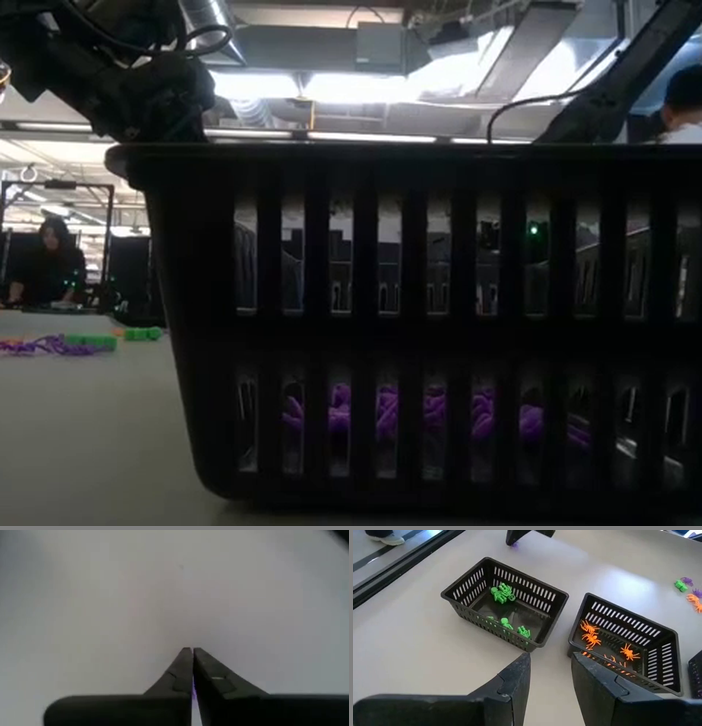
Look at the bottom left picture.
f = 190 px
- What's the camera's distance to the spot at (163, 634)?
- ~12.1 centimetres
- What's the camera's distance to the spot at (197, 641)?
- ~12.0 centimetres
- What's the camera's distance to the spot at (64, 670)?
- ~12.2 centimetres
- What's the camera's distance to the spot at (28, 604)?
- ~12.4 centimetres
